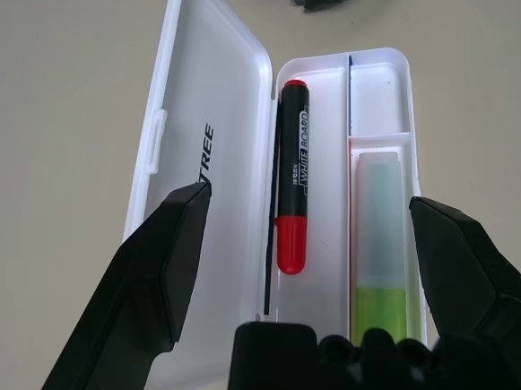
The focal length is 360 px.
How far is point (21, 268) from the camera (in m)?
0.268
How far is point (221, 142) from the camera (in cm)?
19.5
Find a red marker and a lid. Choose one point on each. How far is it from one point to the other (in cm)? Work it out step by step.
Red marker: at (290, 221), depth: about 20.6 cm
Lid: at (208, 123), depth: about 18.7 cm
Difference across the image: about 6.9 cm
Depth difference = 20.6 - 18.7 = 1.9 cm
Straight-line distance = sqrt(difference across the image^2 + depth difference^2) = sqrt(6.9^2 + 1.9^2) = 7.2 cm
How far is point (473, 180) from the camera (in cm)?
19.8
